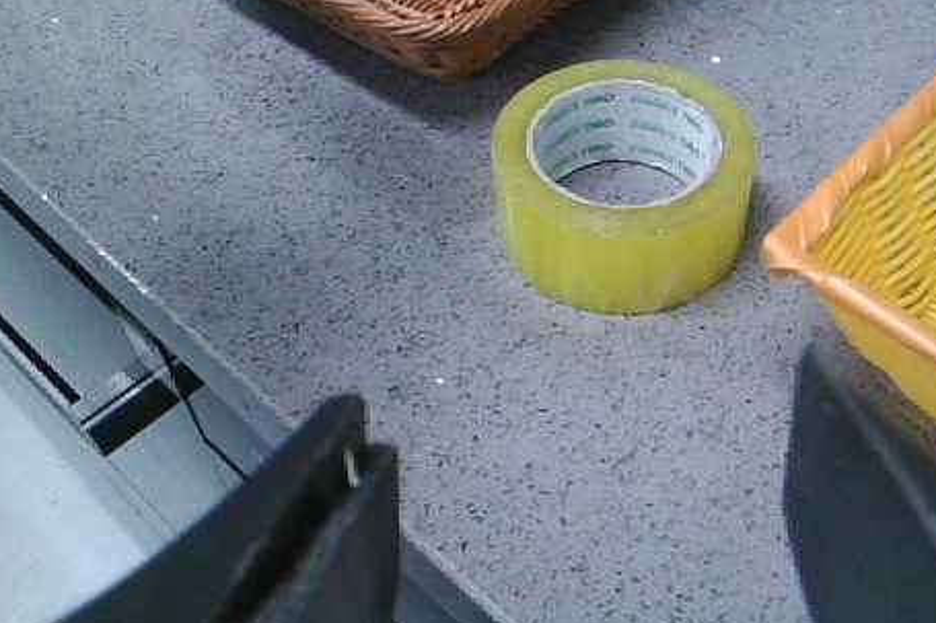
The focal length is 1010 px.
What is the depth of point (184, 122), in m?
0.507
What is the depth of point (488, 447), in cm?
37.3
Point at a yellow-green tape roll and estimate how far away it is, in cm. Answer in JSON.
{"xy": [601, 258], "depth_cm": 39.5}
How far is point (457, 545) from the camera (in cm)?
34.5
